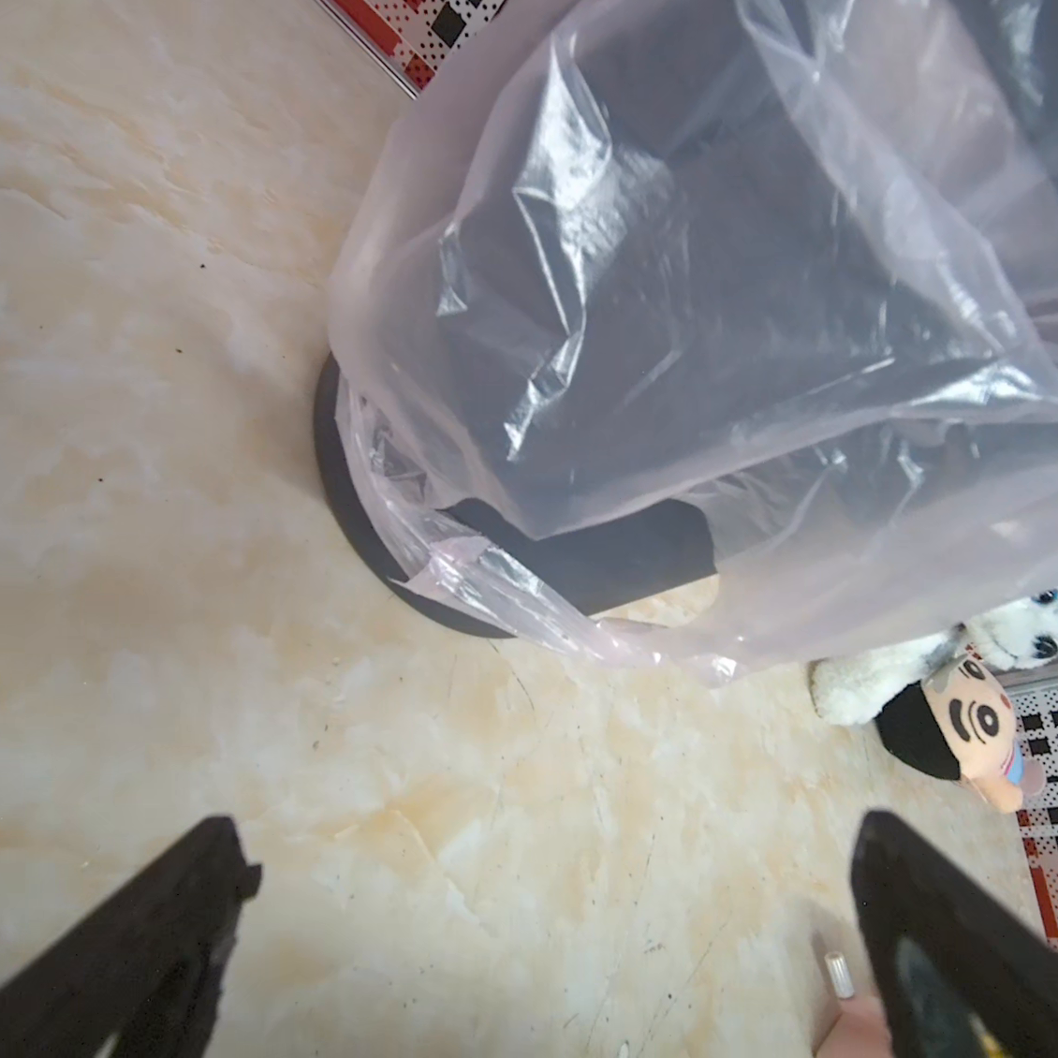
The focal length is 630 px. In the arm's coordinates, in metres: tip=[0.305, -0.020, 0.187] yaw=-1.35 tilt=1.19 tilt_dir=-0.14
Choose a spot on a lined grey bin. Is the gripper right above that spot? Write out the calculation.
Lined grey bin: pixel (802, 324)
Spot straight below the gripper: (187, 894)
Offset right in the picture ≈ 0.018 m
Offset up in the picture ≈ 0.078 m
Picture right, in the arm's axes = (cos(yaw), sin(yaw)) = (cos(-1.35), sin(-1.35)) = (0.219, -0.976)
Picture up, in the arm's axes = (-sin(yaw), cos(yaw)) = (0.976, 0.219)
Move = offset right × picture right + offset up × picture up = 0.018 × (0.219, -0.976) + 0.078 × (0.976, 0.219) = (0.080, 0.000) m
Goal = tip + move = (0.305, -0.020) + (0.080, 0.000) = (0.385, -0.020) m
Length of the move = √(0.080² + 0.000²) = 0.080 m
Lined up (within 0.02 m)? 0.080 ≥ 0.02, so no
